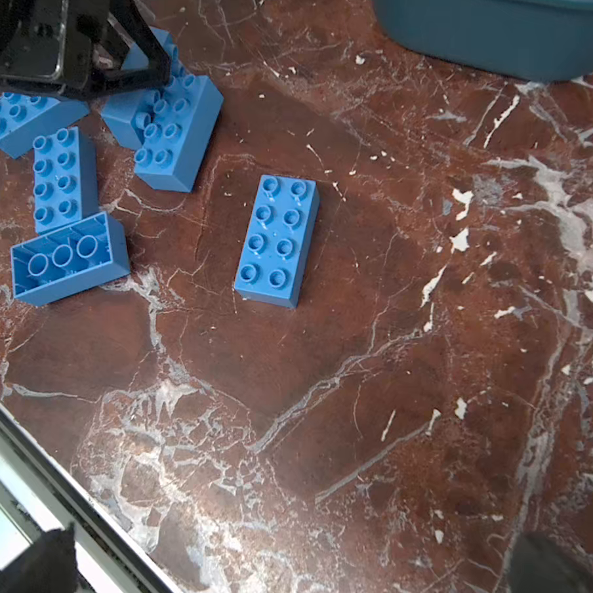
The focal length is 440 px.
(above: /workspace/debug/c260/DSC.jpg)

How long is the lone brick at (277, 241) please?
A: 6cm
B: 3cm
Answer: A
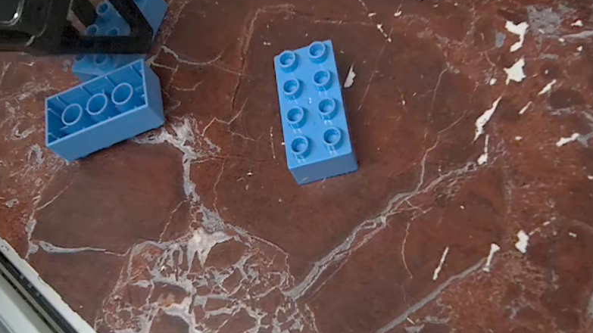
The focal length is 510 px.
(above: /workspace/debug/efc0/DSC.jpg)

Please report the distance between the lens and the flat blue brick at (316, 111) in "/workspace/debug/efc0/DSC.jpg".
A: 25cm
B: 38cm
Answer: A
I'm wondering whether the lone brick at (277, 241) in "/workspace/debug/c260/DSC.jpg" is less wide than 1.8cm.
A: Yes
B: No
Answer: B
